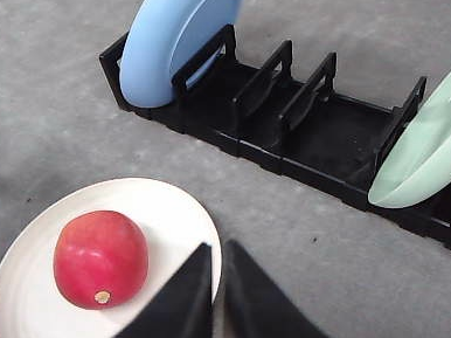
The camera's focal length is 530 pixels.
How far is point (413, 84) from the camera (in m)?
0.58
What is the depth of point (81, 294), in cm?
40.8
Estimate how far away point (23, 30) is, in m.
0.79
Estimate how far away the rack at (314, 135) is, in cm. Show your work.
Actual span ≈ 12.5 cm
Opposite edges: (275, 173), (326, 56)
Apparent span = √((326 - 275)² + (173 - 56)²) = 128 px
Distance from the camera = focal length × actual span / apparent span = 530 × 12.5 / 128 = 51.8 cm
